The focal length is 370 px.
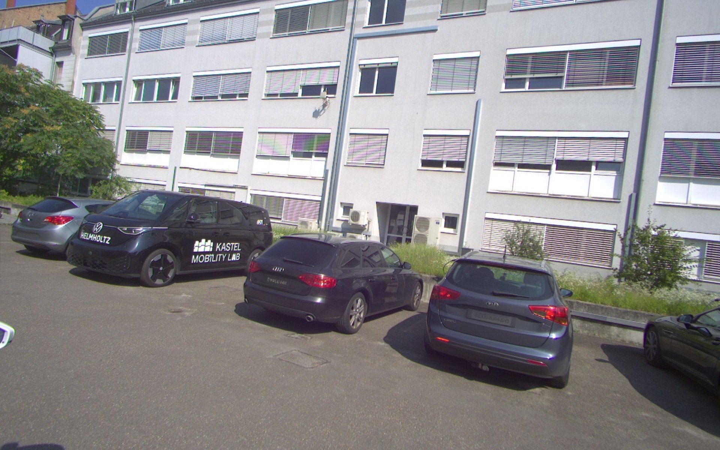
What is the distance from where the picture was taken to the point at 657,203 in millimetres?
12090

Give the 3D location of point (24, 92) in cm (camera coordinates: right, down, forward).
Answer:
(-1750, -714, 1919)

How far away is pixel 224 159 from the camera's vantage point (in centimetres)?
1993

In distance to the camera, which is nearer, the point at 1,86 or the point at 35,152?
the point at 35,152

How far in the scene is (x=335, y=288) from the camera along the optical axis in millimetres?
5295

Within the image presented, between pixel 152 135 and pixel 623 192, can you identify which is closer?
pixel 623 192

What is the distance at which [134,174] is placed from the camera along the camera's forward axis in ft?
74.1

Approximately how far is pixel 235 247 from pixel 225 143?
12.6m

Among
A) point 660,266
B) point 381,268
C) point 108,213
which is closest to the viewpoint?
point 381,268

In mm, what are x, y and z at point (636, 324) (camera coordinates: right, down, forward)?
(5660, 1782, 7631)

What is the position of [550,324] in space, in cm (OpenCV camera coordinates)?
(203, 93, 397)

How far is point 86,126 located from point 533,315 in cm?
2638

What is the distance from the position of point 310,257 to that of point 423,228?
9.91 m

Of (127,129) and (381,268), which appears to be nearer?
(381,268)

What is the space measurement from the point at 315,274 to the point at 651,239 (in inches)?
404

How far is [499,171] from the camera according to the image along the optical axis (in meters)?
14.3

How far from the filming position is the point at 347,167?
16.7 m

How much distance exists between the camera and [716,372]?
14.5 feet

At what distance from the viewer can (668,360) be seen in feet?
18.1

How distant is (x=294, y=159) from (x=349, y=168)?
3.08 m

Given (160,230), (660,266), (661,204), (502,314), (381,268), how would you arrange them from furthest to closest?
(661,204), (660,266), (160,230), (381,268), (502,314)

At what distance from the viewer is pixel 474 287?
4.44 m

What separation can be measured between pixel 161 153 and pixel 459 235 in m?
18.0
